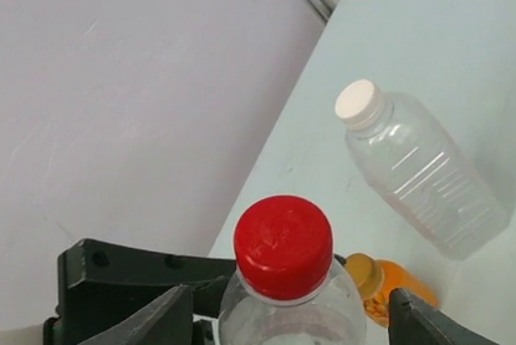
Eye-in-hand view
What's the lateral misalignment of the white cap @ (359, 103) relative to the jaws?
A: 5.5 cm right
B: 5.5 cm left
A
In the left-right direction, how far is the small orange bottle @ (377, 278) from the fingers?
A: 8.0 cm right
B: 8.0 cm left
A
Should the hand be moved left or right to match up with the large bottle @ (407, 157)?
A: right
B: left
A
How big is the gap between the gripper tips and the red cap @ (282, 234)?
2.0 cm
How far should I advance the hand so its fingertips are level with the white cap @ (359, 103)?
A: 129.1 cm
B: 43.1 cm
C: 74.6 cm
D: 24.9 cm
D
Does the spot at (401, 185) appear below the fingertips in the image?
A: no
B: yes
A
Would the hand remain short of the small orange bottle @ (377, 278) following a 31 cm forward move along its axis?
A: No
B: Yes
A
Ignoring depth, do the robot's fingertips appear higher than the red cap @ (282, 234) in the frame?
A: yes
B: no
B
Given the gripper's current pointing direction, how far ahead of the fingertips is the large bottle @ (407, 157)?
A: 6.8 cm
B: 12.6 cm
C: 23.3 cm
C
